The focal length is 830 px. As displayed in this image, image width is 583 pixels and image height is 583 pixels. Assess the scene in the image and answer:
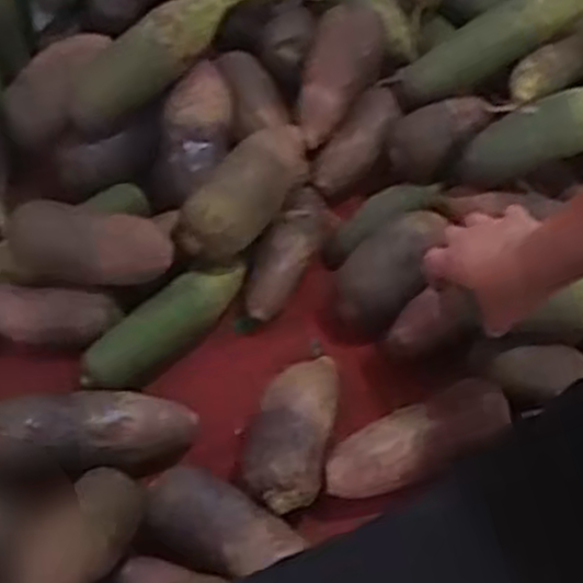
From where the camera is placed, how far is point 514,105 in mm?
865

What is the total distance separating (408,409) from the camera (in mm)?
717

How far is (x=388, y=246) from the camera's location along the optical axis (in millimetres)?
806

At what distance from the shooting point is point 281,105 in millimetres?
920

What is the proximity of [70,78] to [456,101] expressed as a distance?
386 millimetres

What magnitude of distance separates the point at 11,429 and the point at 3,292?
13.7cm

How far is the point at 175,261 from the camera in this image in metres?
0.779

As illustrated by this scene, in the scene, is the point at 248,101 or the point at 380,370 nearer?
the point at 380,370

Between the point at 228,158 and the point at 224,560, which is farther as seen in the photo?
the point at 228,158

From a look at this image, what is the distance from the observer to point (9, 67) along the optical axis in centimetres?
91.0

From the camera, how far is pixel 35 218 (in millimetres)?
736

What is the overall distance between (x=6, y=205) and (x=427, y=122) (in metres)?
0.440

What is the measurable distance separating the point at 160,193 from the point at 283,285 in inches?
6.13

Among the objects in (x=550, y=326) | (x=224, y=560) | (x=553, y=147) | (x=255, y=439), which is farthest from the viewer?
(x=553, y=147)

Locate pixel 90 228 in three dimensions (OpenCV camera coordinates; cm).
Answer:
(-18.1, -5.6, 74.2)

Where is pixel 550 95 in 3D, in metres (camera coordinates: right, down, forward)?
(0.250, -0.186, 0.870)

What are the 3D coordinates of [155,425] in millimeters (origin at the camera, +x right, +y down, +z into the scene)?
(-116, 114, 686)

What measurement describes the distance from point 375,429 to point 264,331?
16.5 centimetres

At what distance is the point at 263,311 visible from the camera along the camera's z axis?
0.796m

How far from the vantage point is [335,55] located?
88.7 centimetres

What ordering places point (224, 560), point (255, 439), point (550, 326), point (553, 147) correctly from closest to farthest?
1. point (224, 560)
2. point (255, 439)
3. point (550, 326)
4. point (553, 147)

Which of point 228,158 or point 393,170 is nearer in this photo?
point 228,158

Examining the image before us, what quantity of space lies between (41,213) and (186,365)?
191mm
